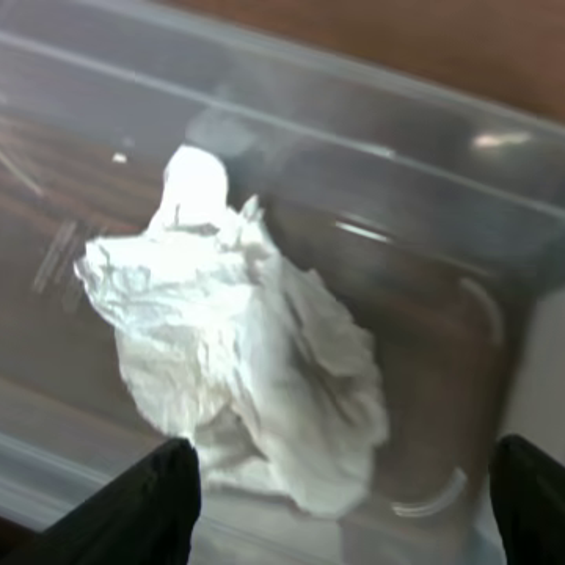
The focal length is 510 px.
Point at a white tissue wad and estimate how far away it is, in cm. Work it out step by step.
Location: (250, 371)
Endpoints: (138, 235), (361, 499)
Size in pixels = √((361 − 138)² + (499 − 235)²) = 346 px
True size ≈ 13.1 cm
Depth = focal length × true size / size in pixels = 510 × 13.1 / 346 = 19.3 cm
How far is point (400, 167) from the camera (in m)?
0.173
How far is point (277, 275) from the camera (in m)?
0.194
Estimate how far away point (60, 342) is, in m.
0.213
